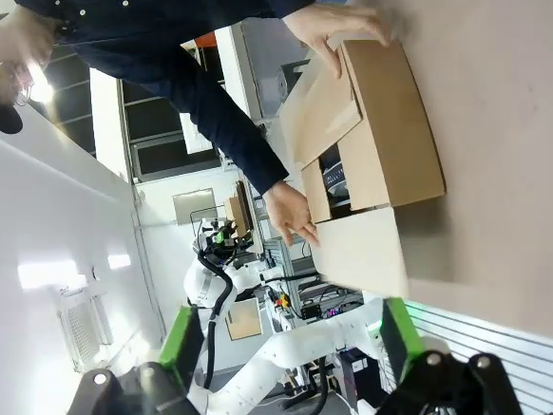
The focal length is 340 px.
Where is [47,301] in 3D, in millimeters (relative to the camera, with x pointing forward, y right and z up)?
(2303, -1880, -764)

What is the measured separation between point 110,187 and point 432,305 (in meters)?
4.962

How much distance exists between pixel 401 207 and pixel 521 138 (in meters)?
0.298

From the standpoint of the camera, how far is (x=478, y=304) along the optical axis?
425mm

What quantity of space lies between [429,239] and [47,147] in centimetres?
356.2

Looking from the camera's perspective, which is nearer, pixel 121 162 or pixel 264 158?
pixel 264 158

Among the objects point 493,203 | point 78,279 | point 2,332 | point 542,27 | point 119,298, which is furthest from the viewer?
point 119,298

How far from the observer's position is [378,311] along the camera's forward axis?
0.975 meters

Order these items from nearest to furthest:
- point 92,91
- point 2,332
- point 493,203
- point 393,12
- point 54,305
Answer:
point 493,203 → point 393,12 → point 2,332 → point 54,305 → point 92,91

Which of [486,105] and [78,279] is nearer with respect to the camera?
[486,105]

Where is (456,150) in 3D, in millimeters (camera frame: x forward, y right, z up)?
(417, 243, 78)

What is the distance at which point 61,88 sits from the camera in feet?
15.543

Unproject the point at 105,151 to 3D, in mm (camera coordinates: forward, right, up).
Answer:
(5115, -2793, 926)

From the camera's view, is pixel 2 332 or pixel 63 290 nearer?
pixel 2 332

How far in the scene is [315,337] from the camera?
901mm

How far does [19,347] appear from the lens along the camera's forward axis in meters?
1.751

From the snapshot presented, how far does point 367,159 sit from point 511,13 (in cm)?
27.3

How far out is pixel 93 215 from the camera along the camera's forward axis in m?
3.805

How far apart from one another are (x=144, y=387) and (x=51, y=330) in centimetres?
294.4

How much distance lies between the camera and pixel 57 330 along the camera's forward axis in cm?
231.7

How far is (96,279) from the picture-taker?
3.428 m

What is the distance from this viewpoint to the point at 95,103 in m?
5.063

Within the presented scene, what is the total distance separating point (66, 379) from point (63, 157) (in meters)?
2.327
